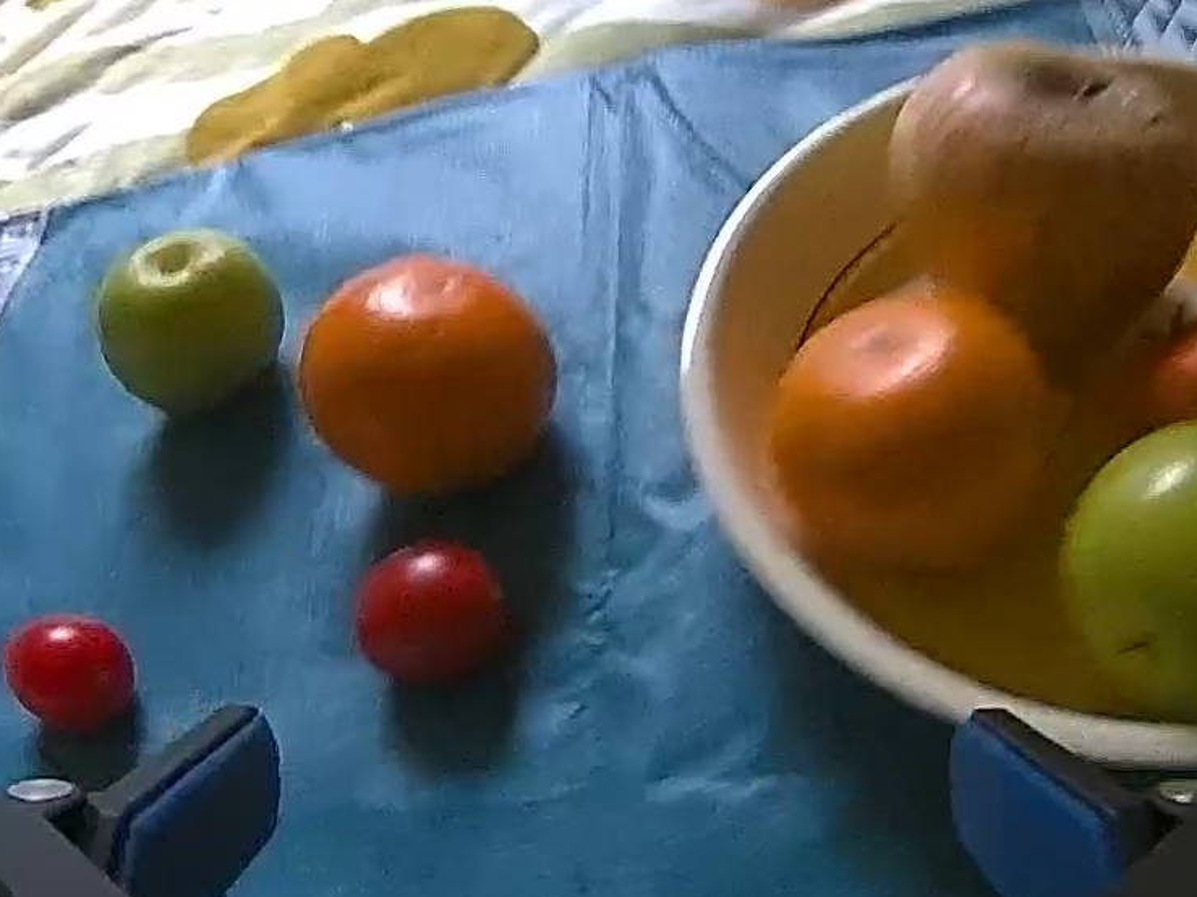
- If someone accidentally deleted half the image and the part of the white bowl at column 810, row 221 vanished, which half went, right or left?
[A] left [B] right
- B
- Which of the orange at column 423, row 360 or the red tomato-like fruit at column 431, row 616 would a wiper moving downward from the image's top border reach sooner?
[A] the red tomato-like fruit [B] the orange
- B
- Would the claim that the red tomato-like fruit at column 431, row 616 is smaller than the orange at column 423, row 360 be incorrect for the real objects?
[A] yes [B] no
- B
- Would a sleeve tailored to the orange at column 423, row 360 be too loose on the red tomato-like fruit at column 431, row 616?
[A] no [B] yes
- B
